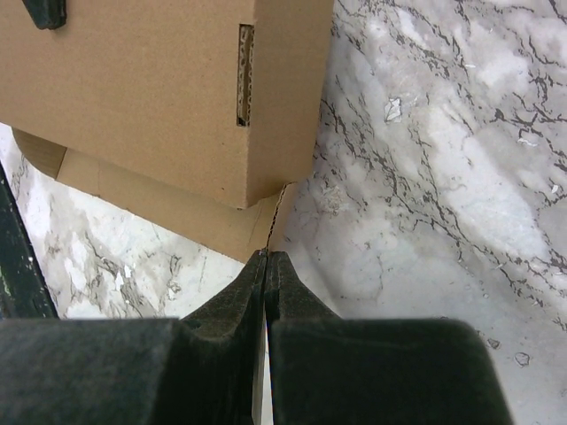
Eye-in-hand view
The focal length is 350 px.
<question>would 0.05 m of forward travel leave the gripper short of the cardboard seen at (193, 95)
Yes or no?</question>
<answer>no</answer>
<question>Quick one: is the cardboard seen at (193, 95) leftward of the tool tip? Yes or no?</question>
<answer>yes</answer>
